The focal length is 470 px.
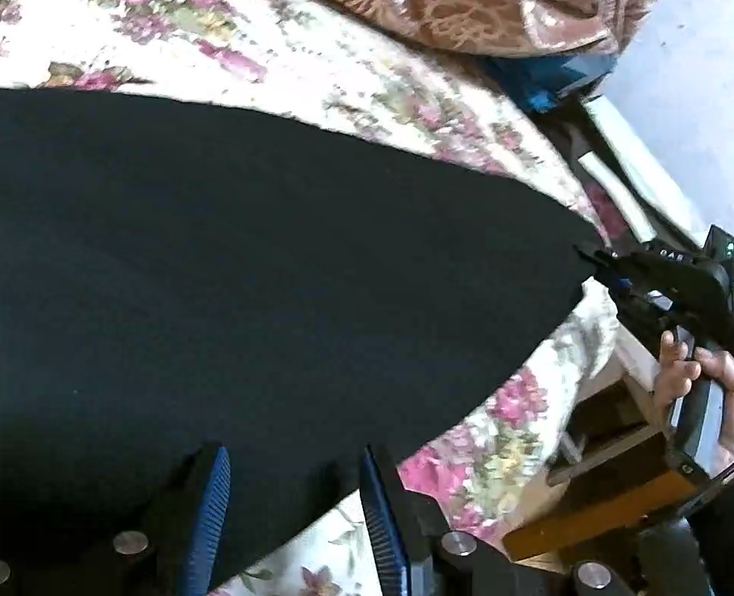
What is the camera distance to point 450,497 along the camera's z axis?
0.692 feet

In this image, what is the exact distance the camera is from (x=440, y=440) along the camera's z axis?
225 mm

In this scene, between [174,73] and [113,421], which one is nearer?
[113,421]

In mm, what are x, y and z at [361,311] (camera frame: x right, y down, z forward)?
(-2, 6, 209)

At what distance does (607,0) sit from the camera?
62.7cm

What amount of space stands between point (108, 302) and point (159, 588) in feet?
0.339

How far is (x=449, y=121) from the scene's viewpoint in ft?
1.841

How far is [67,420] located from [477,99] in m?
0.718

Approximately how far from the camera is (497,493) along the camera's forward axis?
24.2cm

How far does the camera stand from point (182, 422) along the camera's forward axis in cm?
13.2

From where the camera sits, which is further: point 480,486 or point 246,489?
point 480,486

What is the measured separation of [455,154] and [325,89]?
0.176 metres

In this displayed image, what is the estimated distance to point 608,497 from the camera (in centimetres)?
85.7

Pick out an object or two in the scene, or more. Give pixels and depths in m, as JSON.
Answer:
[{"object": "black pants", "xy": [78, 294], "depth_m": 0.129}, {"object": "floral-covered cushion", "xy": [184, 23], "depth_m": 0.328}]

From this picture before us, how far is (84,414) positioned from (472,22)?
67.8 cm

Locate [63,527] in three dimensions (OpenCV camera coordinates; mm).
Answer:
(-79, 61, 93)

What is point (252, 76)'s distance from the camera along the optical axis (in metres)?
0.338

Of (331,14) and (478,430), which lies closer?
(478,430)
